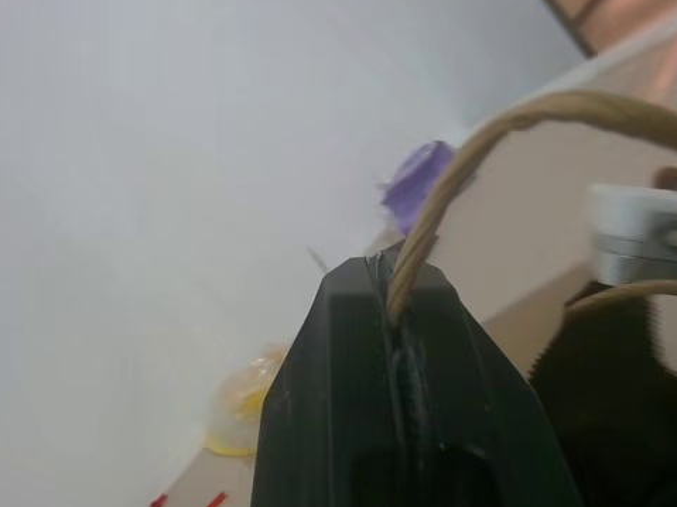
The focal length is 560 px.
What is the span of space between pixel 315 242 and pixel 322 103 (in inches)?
8.31

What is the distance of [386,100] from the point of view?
0.860m

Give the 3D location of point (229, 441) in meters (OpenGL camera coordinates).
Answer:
(-0.105, -0.182, -0.535)

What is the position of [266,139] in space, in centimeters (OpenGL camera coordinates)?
(-10.0, 15.9, -76.8)

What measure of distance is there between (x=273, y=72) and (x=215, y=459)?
1.719 ft

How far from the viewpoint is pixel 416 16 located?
932mm

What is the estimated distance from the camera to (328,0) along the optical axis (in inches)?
33.70

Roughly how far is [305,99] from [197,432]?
476mm

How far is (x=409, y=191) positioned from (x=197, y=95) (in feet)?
1.035

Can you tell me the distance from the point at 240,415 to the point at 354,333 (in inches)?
19.06

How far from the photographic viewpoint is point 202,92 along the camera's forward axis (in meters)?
0.751

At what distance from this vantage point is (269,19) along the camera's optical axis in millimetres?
806

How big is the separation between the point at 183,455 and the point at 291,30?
602mm

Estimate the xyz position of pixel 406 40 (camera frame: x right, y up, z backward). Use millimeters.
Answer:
(111, 352, -909)

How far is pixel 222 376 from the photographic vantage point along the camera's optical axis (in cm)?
65.3

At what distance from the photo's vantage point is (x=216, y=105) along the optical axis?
753mm

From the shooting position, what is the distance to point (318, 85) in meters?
0.816

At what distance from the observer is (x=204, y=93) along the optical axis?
75.1cm
